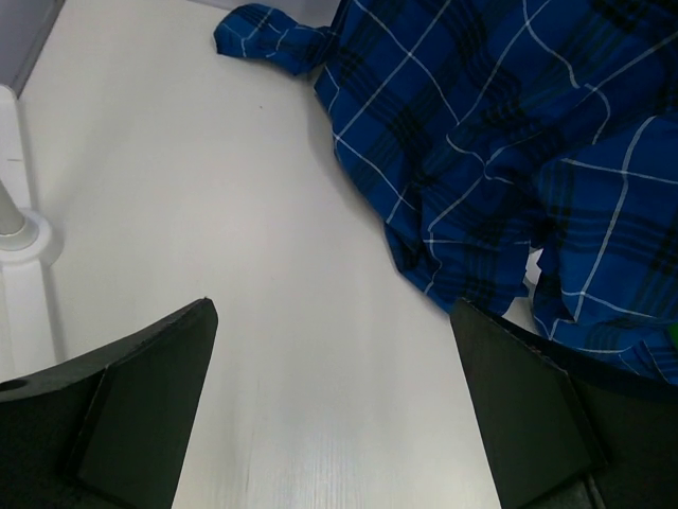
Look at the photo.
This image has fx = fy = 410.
How far is point (382, 328) from where the picture was taken? A rough figure will do. Reply in plain English.
The camera sees point (382, 328) at a depth of 45 cm.
How far is point (482, 125) from where the picture was taken? A rough figure will do. Reply in plain English.
The camera sees point (482, 125) at a depth of 39 cm.
How far is point (545, 174) from where the picture was taken? A rough figure will do. Reply in plain English.
The camera sees point (545, 174) at a depth of 35 cm.
How far is point (53, 104) from where the picture was taken? A rough figure will do. Reply in plain English.
The camera sees point (53, 104) at a depth of 46 cm.
How far is point (626, 86) from where the picture was taken? A rough figure will do. Reply in plain English.
The camera sees point (626, 86) at a depth of 32 cm.
How far is point (226, 392) from where the picture was taken? A rough figure will do. Reply in plain English.
The camera sees point (226, 392) at a depth of 38 cm.
Camera distance of point (478, 417)? A rough figure will do. Reply in plain English.
From the lens, point (478, 417) is about 13 cm away.
